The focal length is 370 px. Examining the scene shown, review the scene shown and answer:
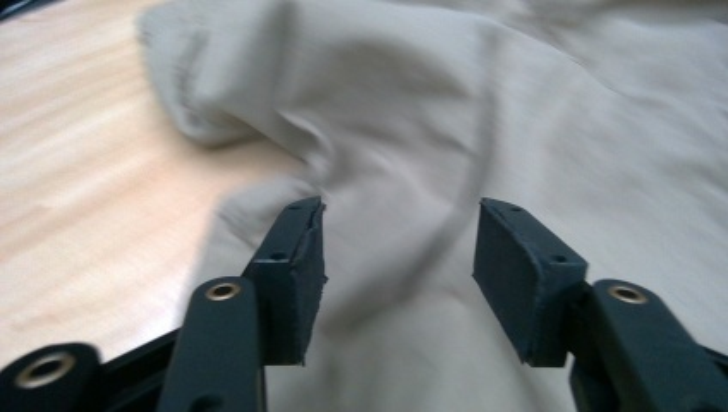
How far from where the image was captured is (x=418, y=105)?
20.2 centimetres

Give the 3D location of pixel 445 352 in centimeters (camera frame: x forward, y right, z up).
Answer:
(15.7, 3.4, -6.2)

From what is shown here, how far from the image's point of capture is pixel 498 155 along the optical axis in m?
0.197

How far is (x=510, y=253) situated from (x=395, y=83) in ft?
0.461

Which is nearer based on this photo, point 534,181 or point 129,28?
point 534,181

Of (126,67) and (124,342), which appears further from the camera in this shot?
(126,67)

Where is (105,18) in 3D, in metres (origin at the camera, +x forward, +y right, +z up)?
(0.268, -0.188, 0.137)

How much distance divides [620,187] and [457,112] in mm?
92

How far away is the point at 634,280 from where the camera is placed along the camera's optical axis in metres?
0.169

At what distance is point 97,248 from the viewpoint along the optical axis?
18.3cm

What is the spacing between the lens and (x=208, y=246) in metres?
0.181

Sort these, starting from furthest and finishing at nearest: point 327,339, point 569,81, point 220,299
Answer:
point 569,81 > point 327,339 > point 220,299

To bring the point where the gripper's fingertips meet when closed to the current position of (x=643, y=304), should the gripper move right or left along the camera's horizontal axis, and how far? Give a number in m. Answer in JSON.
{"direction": "right", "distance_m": 0.038}

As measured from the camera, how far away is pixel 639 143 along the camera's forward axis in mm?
202

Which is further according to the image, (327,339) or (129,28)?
(129,28)

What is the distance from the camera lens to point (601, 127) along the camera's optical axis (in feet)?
0.676

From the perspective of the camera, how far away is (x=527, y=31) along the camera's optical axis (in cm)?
23.8

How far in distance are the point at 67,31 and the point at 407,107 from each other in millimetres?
252

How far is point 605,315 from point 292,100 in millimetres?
173

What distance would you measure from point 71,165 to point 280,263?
0.204m

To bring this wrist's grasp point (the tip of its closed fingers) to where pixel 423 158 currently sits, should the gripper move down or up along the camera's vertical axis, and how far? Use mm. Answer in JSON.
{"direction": "up", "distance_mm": 33}

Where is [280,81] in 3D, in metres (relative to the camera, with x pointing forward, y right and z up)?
(0.196, -0.044, 0.066)

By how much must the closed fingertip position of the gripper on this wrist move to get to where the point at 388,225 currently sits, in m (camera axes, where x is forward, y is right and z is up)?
(0.067, 0.002, -0.002)

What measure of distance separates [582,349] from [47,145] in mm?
276

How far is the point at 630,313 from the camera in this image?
0.202 feet

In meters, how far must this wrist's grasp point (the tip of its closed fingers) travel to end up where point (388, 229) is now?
0.066

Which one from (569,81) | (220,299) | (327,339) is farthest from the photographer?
(569,81)
